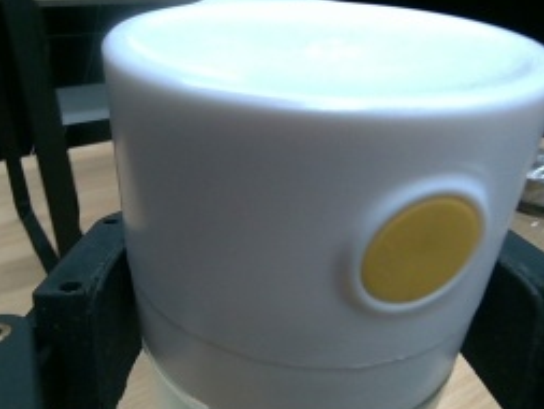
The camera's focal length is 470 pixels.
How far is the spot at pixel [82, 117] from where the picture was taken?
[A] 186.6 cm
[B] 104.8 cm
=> A
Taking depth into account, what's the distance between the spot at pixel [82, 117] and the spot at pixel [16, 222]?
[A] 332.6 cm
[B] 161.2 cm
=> B
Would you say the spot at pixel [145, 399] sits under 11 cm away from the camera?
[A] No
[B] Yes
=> A
